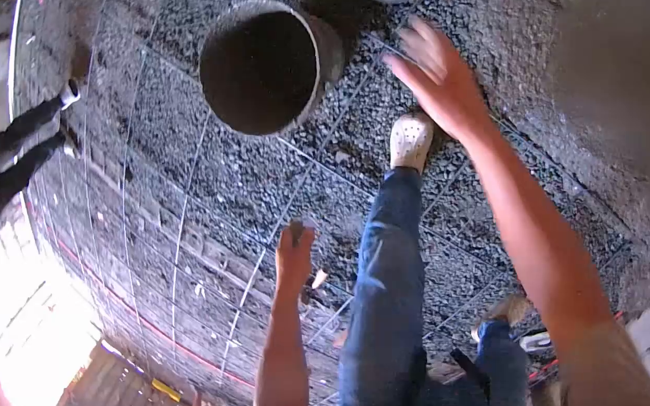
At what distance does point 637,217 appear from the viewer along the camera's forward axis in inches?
28.82

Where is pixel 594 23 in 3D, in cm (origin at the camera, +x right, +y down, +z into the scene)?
(66.4, -45.1, 49.5)

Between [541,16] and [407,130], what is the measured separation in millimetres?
500

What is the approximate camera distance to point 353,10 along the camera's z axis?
76.7 cm

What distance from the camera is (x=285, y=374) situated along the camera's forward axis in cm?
43.5

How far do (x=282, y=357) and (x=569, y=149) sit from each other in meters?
0.894

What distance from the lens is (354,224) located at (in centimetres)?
112.7

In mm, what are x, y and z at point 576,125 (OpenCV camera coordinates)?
(686, -204, 663)

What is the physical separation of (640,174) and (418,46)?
92.2cm

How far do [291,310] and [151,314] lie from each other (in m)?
2.114

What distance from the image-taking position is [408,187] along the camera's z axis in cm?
81.7

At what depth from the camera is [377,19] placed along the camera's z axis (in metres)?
0.770

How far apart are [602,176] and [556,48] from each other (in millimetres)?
443

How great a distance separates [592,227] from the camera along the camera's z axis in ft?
2.858

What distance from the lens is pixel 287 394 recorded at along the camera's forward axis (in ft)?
1.376

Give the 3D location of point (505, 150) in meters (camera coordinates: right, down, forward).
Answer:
(0.191, -0.054, 0.300)

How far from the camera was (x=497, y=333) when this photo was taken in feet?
3.140

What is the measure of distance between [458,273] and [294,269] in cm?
81.4
